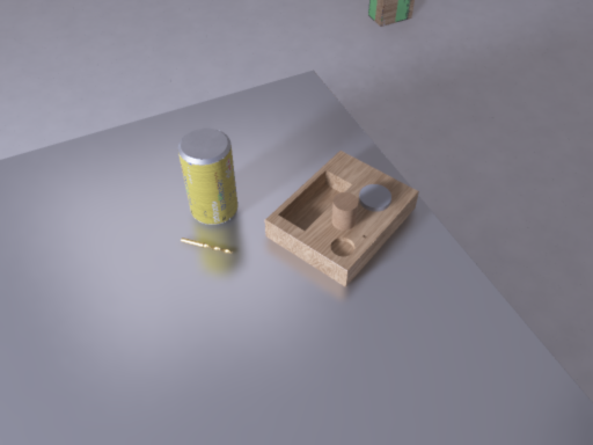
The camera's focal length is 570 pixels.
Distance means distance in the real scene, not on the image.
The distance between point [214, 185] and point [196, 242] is 3.4 in.
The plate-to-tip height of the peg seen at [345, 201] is 1.5 in.
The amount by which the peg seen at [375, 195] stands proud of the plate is 0.3 in.
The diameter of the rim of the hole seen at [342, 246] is 1.2 in.
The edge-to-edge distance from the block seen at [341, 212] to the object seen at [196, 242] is 2.0 in.
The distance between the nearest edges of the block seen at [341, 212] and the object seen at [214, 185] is 2.2 in.
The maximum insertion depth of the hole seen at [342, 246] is 0.3 in.
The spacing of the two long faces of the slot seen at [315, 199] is 1.8 in.
